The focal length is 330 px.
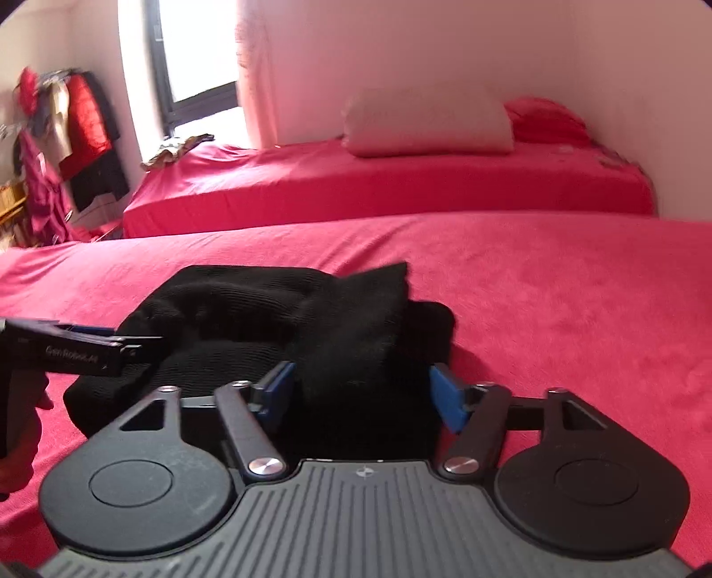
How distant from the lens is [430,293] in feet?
0.953

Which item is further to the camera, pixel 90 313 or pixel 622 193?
pixel 622 193

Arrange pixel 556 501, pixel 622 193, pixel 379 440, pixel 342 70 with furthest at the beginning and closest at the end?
pixel 342 70 > pixel 622 193 > pixel 379 440 > pixel 556 501

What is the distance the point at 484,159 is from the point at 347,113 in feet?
1.417

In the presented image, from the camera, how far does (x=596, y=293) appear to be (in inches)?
9.67

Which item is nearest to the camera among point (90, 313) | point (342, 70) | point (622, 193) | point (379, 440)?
point (379, 440)

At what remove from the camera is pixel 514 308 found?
252mm

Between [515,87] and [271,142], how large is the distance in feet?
3.949

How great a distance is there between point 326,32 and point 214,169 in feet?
2.675

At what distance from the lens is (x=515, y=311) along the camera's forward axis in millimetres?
248

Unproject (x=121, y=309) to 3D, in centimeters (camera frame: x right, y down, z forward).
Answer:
(-32.8, 3.1, 36.7)

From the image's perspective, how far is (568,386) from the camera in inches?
6.93

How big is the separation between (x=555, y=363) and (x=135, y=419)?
23.2cm

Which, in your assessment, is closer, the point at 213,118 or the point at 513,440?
the point at 513,440

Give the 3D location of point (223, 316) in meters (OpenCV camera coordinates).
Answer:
(-0.095, 0.020, 0.215)

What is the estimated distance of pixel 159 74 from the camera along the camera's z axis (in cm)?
154.9

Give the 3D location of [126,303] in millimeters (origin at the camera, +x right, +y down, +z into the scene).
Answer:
(-328, 23, 377)

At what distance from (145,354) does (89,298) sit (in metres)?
0.355

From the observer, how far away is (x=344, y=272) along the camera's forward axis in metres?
0.347

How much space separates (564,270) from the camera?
0.931ft

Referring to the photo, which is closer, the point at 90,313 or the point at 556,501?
the point at 556,501

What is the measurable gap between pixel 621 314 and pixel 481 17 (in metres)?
1.453

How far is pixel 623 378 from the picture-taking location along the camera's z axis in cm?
16.6
